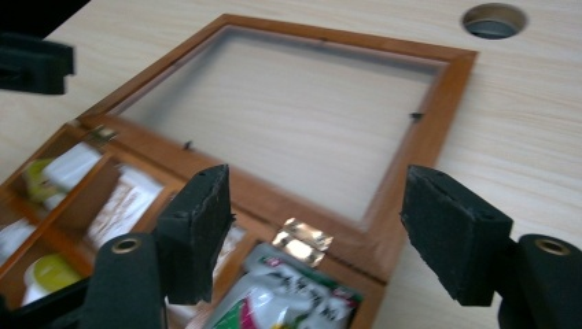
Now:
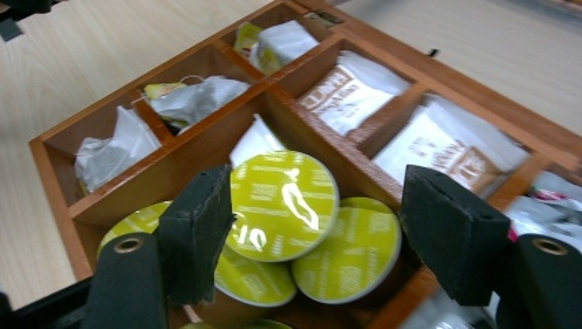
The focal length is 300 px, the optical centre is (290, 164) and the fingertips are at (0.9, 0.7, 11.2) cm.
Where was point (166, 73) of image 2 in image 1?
out of view
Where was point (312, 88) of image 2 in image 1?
[102, 207]
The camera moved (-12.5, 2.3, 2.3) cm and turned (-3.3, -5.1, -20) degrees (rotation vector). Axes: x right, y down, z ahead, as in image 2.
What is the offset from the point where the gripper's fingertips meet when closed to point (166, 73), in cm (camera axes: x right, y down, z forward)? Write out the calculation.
In image 1: out of view, so can't triangulate
Depth by eye ≈ 19.6 cm
Right of the camera = (x - centre x) · depth / focal length = (166 - 290) · 19.6 / 300 = -8.1 cm
Down from the camera = (y - centre y) · depth / focal length = (73 - 164) · 19.6 / 300 = -5.9 cm
From the fingertips = (right, down, depth) - fingertips = (-8.1, -5.9, 19.6) - (0.9, 0.7, 11.2) = (-9.0, -6.6, 8.4) cm
Is that point where the fingertips would close? no
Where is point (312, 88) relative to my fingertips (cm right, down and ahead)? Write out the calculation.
In image 1: (102, 207)
Lens distortion: small
Corrected for the turn = (102, 207) rotated by (3.3, 5.1, 20) degrees = (137, 129)
Shift in x = 137 - 312 = -175 px
Pixels from centre = 137 - 290 = -153 px
Depth = (focal length · move right - pixels from centre · move ahead) / shift = (300 · (-12.5) - (-153) · 2.3) / (-175) = (-3750 - (-351.9)) / (-175) = -3398.1 / (-175) = 19.4 cm
Right of the camera = (x - centre x) · depth / focal length = (312 - 290) · 19.4 / 300 = 1.4 cm
Down from the camera = (y - centre y) · depth / focal length = (88 - 164) · 19.4 / 300 = -4.9 cm
From the fingertips = (right, down, depth) - fingertips = (1.4, -4.9, 19.4) - (0.9, 0.7, 11.2) = (0.5, -5.6, 8.2) cm
Is that point where the fingertips would close? no
